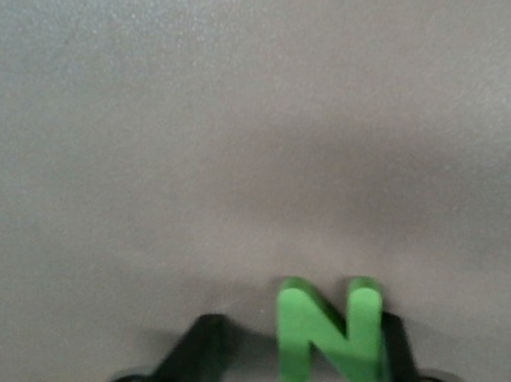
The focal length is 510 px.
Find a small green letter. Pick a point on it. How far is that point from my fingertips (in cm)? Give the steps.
Where the fingertips would meet: pixel (298, 356), depth ≈ 16.4 cm
Small green letter: pixel (309, 322), depth ≈ 14.5 cm
Ahead = object depth - fingertip depth = 14.5 - 16.4 = -1.9 cm
Right of the fingertips ≈ 0.4 cm
Down from the fingertips ≈ -1.7 cm
Straight-line distance = √(ahead² + right² + down²) = √((-1.9)² + 0.4² + (-1.7)²) = 2.6 cm
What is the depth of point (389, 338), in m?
0.143
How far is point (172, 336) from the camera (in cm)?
15.3
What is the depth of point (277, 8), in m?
0.138
